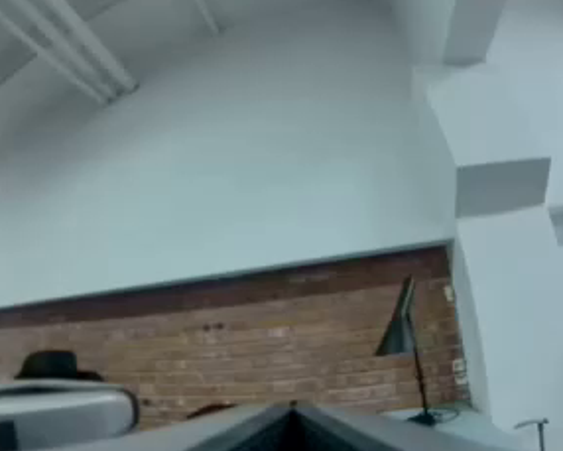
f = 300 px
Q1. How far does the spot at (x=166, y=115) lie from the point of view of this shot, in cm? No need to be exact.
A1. 159 cm.

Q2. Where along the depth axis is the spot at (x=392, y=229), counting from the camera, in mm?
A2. 1095 mm.

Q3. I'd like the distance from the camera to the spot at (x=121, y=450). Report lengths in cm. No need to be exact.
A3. 6 cm.

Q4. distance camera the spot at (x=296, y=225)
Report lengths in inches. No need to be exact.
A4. 47 in.

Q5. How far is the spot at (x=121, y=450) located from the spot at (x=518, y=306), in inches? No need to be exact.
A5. 47 in.

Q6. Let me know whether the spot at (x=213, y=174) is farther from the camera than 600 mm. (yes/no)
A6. Yes.

